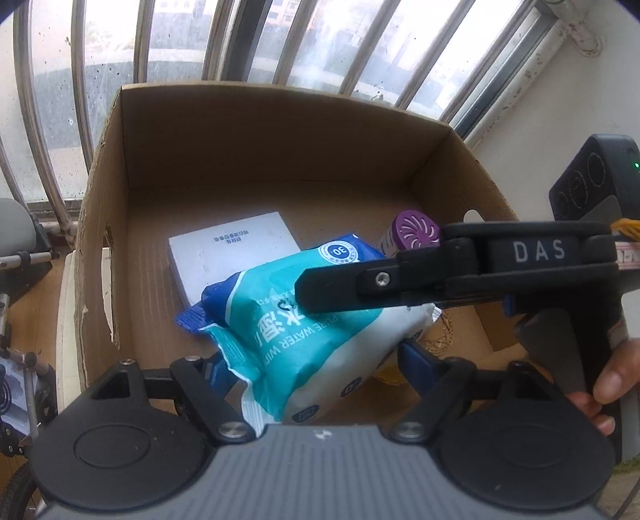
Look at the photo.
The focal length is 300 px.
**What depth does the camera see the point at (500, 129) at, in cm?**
approximately 67.9 cm

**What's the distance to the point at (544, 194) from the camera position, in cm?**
approximately 60.7 cm

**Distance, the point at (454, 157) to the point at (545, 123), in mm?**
approximately 502 mm

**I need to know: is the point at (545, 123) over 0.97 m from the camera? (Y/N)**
N

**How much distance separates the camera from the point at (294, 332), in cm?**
approximately 11.5 cm

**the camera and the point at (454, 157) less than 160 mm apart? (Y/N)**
N

